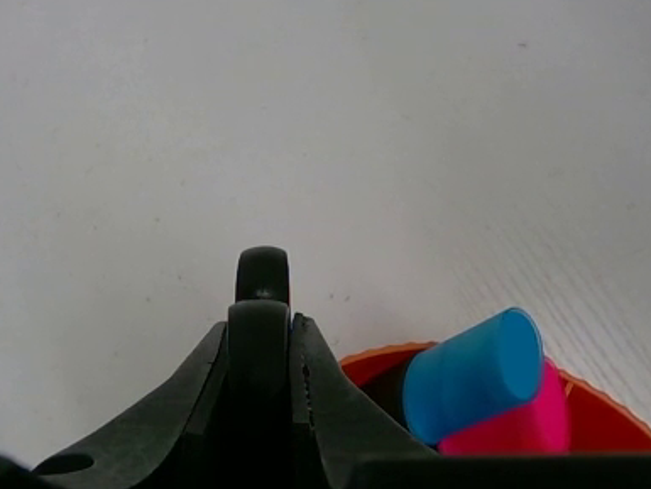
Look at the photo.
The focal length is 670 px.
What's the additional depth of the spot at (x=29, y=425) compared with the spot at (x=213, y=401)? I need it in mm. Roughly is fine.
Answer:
198 mm
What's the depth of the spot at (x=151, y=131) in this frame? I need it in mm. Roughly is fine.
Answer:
322 mm
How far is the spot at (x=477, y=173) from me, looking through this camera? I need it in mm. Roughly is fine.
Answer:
295 mm
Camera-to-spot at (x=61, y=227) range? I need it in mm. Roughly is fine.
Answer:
316 mm
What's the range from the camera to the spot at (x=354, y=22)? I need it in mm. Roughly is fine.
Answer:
321 mm
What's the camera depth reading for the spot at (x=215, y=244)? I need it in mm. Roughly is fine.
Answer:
303 mm
